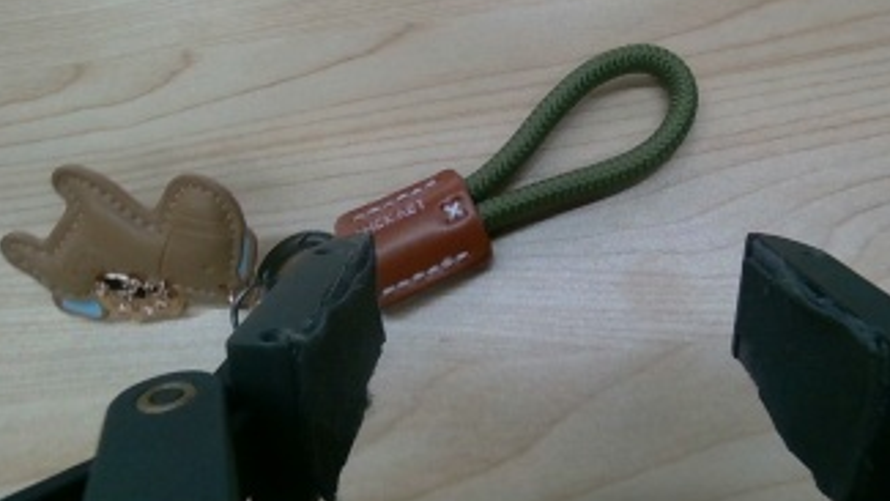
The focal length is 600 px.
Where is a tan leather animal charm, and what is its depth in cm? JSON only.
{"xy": [138, 242], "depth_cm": 13.3}
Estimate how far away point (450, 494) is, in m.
0.132
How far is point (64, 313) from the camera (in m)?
0.151
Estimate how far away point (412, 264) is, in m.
0.137
